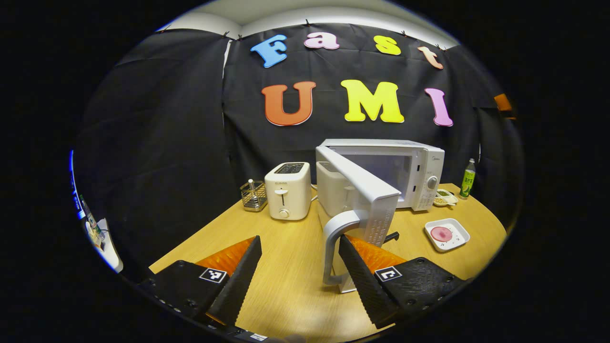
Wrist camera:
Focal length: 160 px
The straight-line distance between the worktop located at [286, 276] and the spot at pixel [286, 64] is 103.6 cm.
The microwave located at [419, 166] lies at roughly 36.2 cm from the camera.
Of the worktop located at [286, 276] and the spot at pixel [286, 64], the more distant from the viewpoint is the spot at pixel [286, 64].
Depth-wise, of the spot at pixel [423, 156] and the spot at pixel [243, 215], the nearer is the spot at pixel [423, 156].
